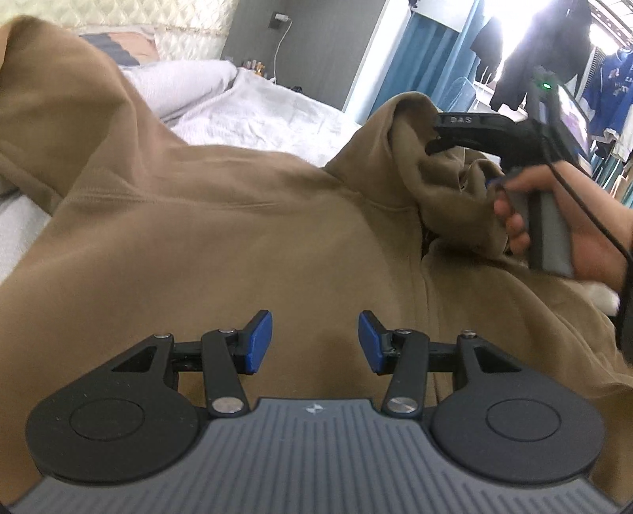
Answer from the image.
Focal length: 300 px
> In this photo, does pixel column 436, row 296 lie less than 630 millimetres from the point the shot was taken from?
yep
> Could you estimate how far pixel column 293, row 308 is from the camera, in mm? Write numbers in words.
one hundred eighty-nine millimetres
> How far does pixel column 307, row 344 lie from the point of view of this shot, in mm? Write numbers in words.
one hundred sixty-nine millimetres
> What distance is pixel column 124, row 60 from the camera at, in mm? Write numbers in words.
four hundred forty-six millimetres
